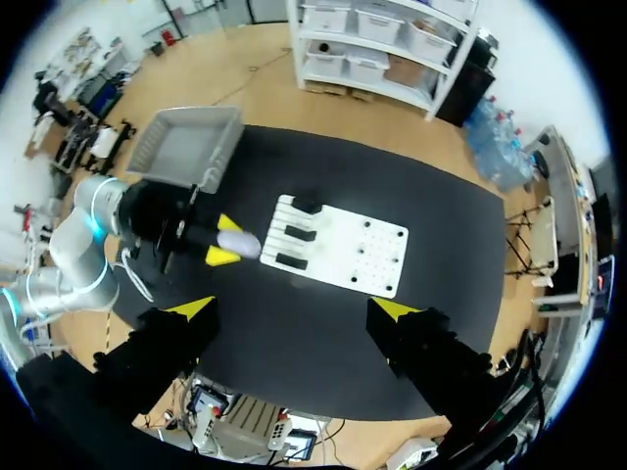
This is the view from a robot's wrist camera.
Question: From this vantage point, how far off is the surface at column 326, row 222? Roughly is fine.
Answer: The surface at column 326, row 222 lies at roughly 44cm from the camera.

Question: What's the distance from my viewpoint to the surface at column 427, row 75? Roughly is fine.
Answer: From the viewpoint of this photo, the surface at column 427, row 75 is 127cm away.

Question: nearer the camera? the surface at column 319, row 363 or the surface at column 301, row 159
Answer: From the camera's viewpoint, the closer of the surface at column 319, row 363 and the surface at column 301, row 159 is the surface at column 319, row 363.

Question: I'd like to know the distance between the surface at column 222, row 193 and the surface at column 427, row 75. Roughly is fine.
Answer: Between the surface at column 222, row 193 and the surface at column 427, row 75, the distance is 210cm.

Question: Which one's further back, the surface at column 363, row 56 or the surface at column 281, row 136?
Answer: Given the surface at column 363, row 56 and the surface at column 281, row 136, the farther one from the lens is the surface at column 363, row 56.

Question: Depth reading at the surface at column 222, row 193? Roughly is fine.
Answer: The surface at column 222, row 193 lies at roughly 48cm from the camera.

